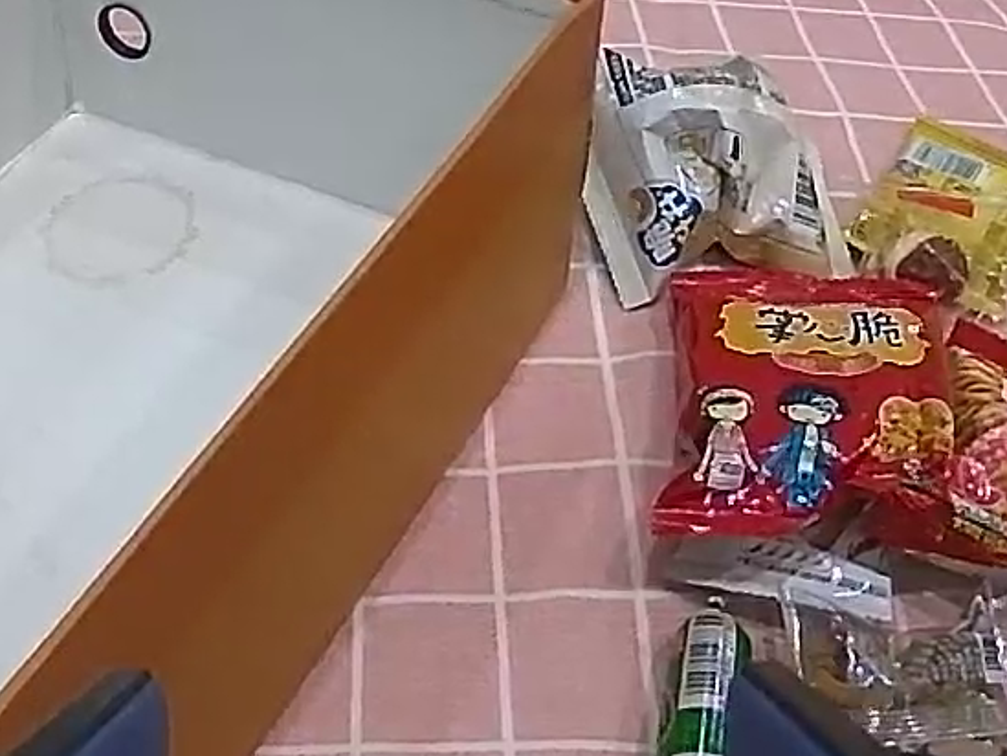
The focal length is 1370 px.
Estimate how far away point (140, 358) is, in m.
0.435
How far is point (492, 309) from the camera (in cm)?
38.7
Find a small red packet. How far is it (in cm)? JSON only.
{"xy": [807, 378], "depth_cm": 38.9}
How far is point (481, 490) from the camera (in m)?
0.404
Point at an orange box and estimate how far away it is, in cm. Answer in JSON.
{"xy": [54, 305], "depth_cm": 45.0}
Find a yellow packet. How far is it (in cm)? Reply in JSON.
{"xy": [951, 213], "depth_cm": 44.7}
